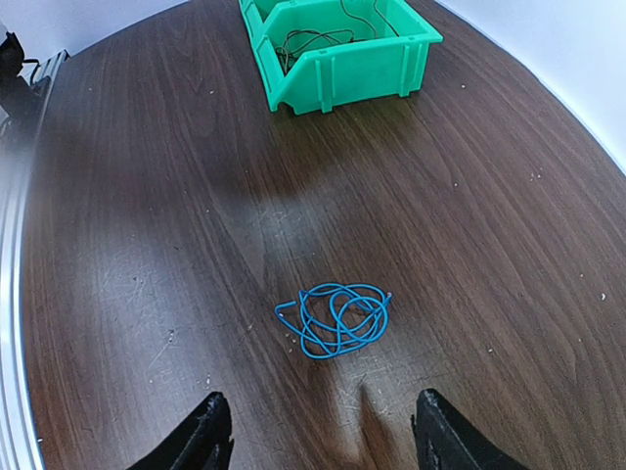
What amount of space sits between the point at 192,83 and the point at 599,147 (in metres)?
0.529

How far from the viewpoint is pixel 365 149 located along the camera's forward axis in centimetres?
30.9

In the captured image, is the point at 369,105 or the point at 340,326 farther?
the point at 369,105

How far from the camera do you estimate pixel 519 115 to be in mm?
326

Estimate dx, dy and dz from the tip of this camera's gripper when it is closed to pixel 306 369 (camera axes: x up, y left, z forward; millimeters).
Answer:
(-43, 10, 131)

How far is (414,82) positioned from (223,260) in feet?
0.889

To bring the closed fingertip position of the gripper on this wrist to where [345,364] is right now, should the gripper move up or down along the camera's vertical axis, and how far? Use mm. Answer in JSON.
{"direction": "down", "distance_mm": 39}

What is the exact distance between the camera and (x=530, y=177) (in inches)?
11.22

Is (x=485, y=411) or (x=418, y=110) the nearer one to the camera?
(x=485, y=411)

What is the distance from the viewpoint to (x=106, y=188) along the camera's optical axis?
312 mm

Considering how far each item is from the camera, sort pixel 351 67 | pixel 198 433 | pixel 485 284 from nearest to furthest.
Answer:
pixel 198 433 → pixel 485 284 → pixel 351 67

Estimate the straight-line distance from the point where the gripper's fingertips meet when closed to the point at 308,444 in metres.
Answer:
0.141

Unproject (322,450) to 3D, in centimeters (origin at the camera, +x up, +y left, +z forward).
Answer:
(-15.0, -0.3, 19.6)

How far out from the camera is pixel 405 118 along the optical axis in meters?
0.325

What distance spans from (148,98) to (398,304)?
393 millimetres

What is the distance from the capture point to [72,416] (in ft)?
0.672

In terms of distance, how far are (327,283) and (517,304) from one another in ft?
0.517

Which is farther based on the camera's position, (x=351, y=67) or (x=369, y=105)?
(x=369, y=105)

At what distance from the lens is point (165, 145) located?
1.089 feet

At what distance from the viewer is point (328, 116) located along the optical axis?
0.333 m

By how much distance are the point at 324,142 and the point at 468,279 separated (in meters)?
0.183

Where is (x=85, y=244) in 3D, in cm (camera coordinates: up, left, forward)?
(-1.2, 23.7, 28.2)

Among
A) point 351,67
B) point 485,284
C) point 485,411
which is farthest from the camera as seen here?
point 351,67

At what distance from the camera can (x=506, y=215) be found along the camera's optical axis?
26.8 cm

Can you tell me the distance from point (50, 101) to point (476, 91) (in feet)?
2.199

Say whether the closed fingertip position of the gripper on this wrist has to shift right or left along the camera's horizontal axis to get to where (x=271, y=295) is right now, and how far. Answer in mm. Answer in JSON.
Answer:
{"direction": "left", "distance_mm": 37}

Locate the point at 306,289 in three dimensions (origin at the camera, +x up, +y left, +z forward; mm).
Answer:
(-43, 9, 251)
